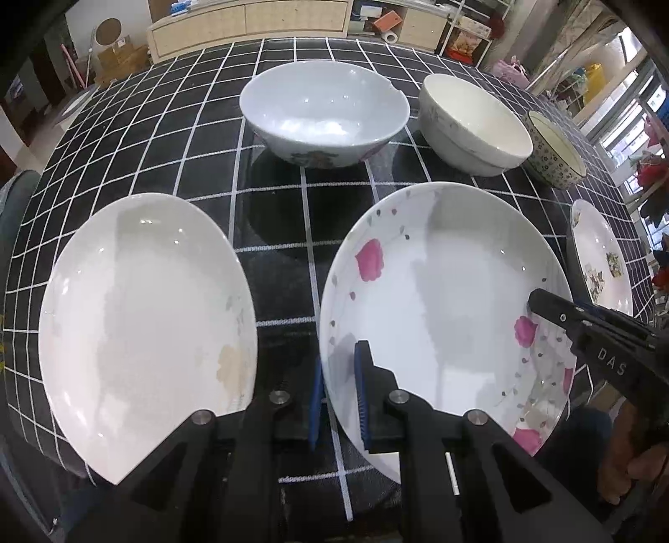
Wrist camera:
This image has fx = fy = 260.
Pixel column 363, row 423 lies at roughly 7.1 cm from the camera.
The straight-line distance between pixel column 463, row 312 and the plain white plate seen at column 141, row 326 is 20.1 cm.
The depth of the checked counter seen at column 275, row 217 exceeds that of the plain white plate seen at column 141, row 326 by 4.1 cm.
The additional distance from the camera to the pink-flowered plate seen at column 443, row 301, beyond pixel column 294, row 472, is 3.6 cm.
